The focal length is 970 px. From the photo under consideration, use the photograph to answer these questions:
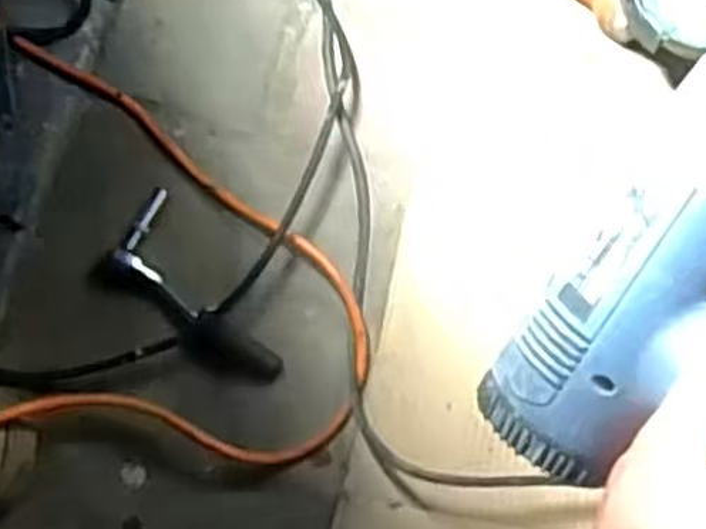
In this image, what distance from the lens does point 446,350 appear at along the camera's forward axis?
0.658m

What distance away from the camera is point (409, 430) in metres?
0.644

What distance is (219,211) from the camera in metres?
0.696

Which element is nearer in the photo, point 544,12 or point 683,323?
point 683,323

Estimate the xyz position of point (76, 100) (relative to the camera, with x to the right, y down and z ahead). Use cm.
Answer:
(-20.5, -12.3, 72.4)

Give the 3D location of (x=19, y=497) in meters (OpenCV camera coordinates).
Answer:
(-0.217, 0.150, 0.664)

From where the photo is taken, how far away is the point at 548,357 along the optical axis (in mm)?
394

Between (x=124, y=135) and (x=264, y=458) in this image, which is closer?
(x=264, y=458)

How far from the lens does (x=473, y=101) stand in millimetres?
705

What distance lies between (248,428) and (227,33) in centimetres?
29.0

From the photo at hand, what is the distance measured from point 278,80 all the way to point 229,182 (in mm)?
84

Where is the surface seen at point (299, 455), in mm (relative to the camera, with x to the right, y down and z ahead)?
(-35, 126, 662)

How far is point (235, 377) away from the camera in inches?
27.08

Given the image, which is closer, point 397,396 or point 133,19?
point 397,396

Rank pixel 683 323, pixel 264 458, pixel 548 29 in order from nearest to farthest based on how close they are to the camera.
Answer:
pixel 683 323, pixel 264 458, pixel 548 29

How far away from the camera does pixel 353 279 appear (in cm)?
68.6

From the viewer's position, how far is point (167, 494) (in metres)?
0.675

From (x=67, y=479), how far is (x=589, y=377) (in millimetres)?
412

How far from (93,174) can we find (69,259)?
64mm

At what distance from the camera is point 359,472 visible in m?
0.652

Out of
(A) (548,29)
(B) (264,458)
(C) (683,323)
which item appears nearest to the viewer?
(C) (683,323)

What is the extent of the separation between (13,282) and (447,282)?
1.010 ft

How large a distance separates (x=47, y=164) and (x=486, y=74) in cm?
32.8
